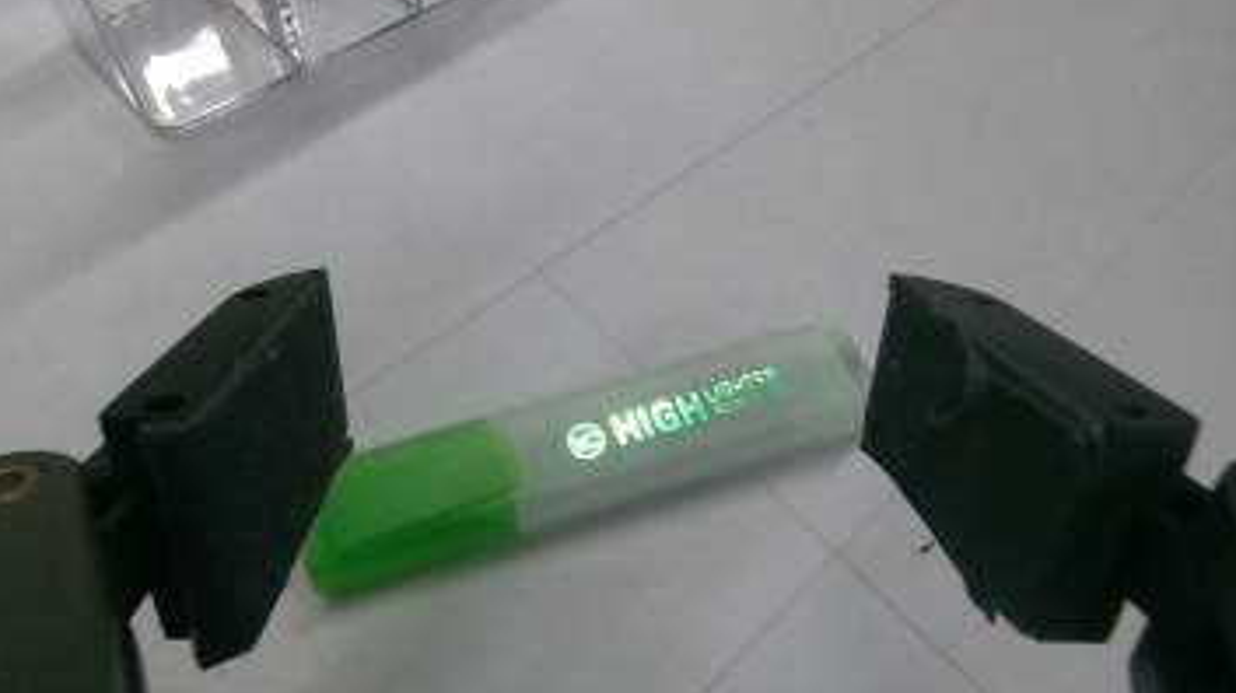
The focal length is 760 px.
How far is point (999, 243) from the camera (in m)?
0.195
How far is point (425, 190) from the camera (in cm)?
19.4
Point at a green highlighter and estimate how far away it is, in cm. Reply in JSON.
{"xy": [439, 495], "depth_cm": 14.0}
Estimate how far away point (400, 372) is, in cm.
16.7
